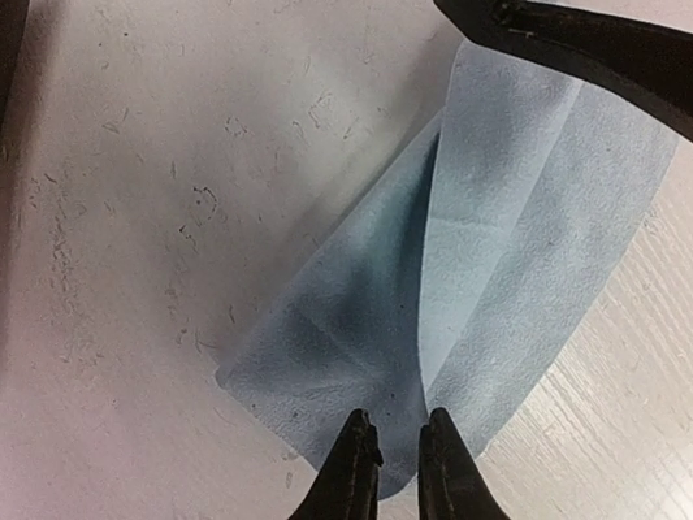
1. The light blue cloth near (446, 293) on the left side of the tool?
No.
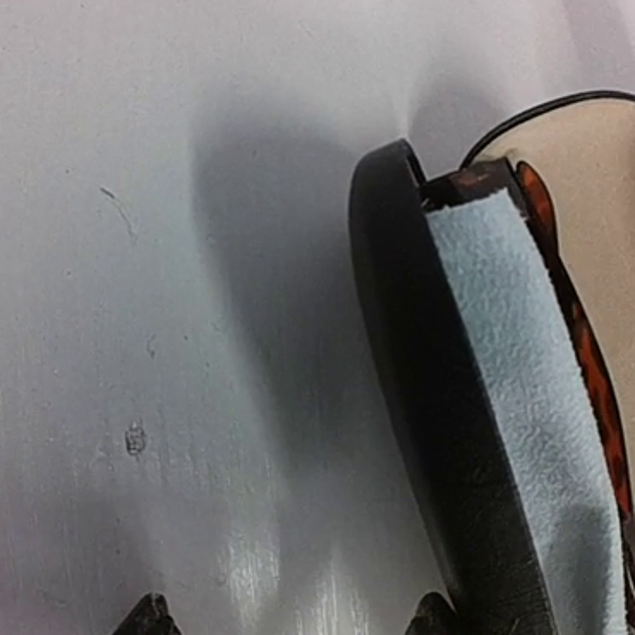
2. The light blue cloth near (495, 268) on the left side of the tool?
No.
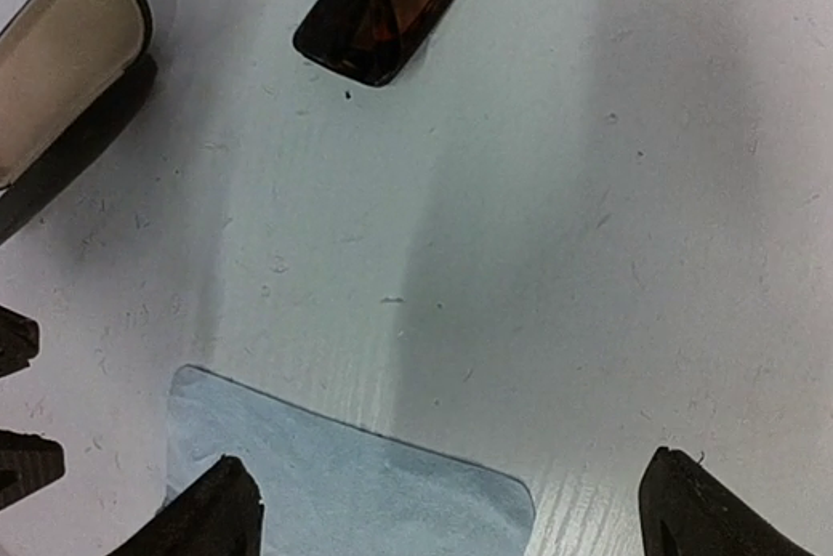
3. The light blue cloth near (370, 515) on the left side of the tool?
Yes.
